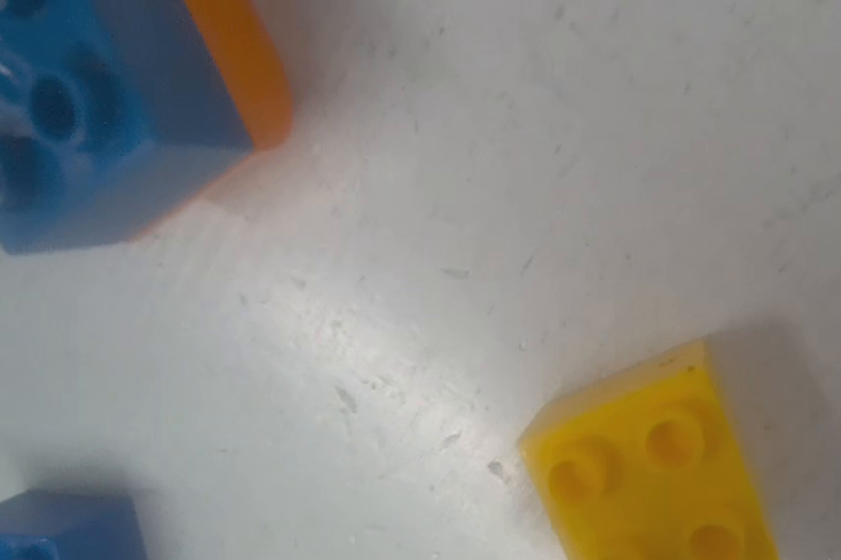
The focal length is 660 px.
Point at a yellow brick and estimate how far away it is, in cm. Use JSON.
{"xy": [628, 449], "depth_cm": 9.8}
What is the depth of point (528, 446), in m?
0.10
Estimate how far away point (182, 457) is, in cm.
13.8
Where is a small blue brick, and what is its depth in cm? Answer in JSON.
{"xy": [44, 47], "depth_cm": 8.2}
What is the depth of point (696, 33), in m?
0.10
